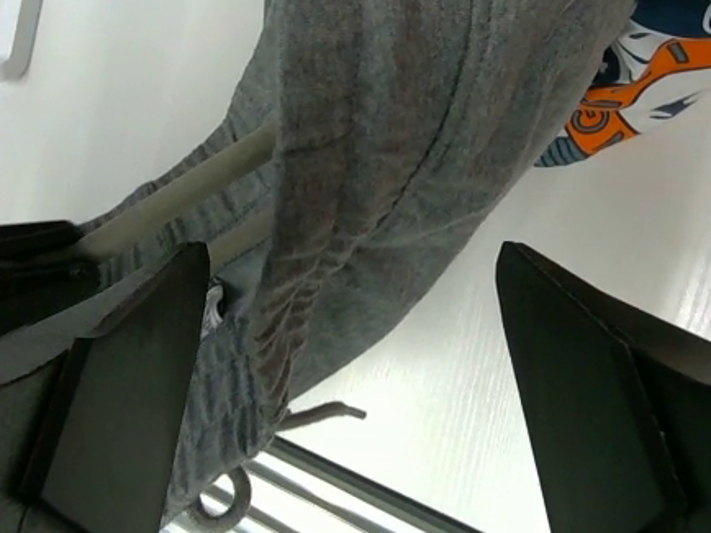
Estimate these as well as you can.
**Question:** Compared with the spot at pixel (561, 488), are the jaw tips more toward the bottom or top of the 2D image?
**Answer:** top

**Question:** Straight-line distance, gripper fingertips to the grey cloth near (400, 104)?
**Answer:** around 3.8 centimeters

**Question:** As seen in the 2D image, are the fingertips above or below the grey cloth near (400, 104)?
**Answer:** below

